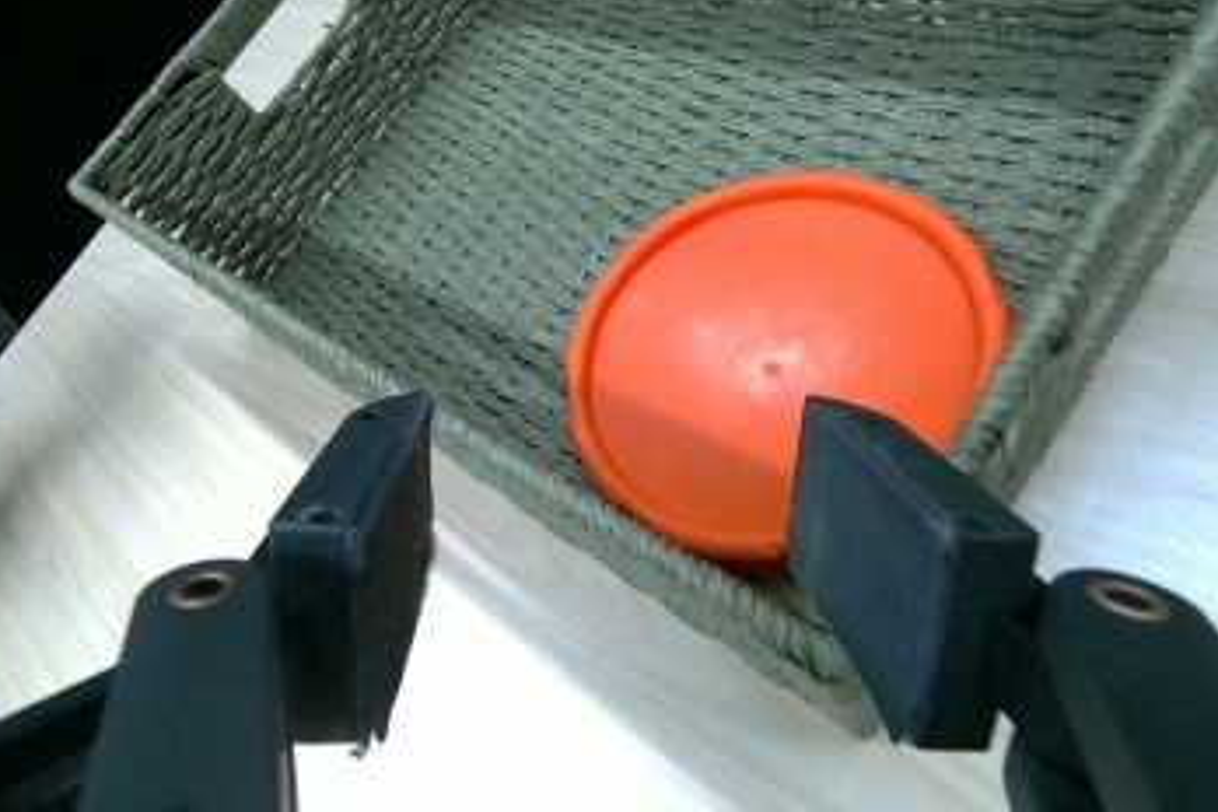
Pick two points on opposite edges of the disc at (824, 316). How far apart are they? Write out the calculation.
True size ≈ 14.9 cm
Endpoints: (594, 474), (958, 226)
Apparent size = √((958 - 594)² + (474 - 226)²) = 440 px
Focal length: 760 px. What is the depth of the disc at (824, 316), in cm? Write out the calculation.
Depth = focal length × true size / apparent size = 760 × 14.9 / 440 = 25.7 cm
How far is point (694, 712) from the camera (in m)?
0.25
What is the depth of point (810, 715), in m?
0.23
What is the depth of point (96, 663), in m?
0.39
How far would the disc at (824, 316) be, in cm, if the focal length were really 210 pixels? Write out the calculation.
Depth = focal length × true size / apparent size = 210 × 14.9 / 440 = 7.1 cm
